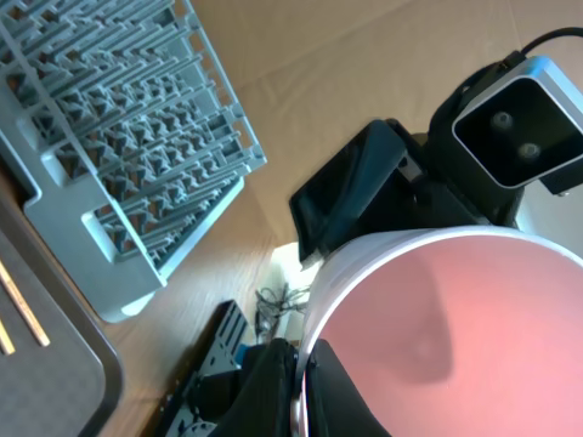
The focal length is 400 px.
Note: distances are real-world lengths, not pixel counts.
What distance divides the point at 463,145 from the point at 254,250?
0.73 metres

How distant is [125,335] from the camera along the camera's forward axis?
19.10 inches

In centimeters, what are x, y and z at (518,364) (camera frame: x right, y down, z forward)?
(7.2, 4.6, 12.3)

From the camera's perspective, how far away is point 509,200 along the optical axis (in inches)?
7.72

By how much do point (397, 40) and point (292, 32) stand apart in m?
0.22

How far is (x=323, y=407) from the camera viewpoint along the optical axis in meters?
0.06

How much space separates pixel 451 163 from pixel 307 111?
72.6 centimetres

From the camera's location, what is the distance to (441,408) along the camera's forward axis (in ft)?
0.43

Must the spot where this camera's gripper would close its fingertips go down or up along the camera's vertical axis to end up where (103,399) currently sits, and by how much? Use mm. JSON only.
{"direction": "down", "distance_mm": 165}

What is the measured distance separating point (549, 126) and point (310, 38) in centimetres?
75.2

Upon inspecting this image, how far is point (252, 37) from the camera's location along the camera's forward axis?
84.5 cm

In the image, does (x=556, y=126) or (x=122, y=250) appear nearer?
(x=556, y=126)

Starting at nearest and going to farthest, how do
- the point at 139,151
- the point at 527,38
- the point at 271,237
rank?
the point at 139,151
the point at 527,38
the point at 271,237

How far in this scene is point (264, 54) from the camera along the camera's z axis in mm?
854

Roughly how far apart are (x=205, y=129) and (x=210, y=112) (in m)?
0.04

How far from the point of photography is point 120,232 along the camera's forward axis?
0.42 meters

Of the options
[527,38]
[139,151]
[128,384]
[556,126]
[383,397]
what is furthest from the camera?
[527,38]

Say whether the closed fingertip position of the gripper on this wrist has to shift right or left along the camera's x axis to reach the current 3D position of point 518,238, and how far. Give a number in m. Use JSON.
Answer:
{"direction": "right", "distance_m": 0.056}

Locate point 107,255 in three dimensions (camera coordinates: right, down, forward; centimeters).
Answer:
(-19.8, 4.0, 42.5)

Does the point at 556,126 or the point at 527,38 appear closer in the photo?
the point at 556,126

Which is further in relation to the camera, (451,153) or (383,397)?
(451,153)

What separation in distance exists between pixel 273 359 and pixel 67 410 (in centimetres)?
41.2

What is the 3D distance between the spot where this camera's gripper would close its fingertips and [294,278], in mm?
977

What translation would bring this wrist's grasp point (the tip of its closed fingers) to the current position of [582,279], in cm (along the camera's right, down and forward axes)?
(7.3, -1.8, 0.2)

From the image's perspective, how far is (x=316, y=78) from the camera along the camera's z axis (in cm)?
85.6

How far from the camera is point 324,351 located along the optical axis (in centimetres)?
8.3

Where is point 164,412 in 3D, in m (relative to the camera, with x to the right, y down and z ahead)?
(-0.162, 0.247, 0.500)
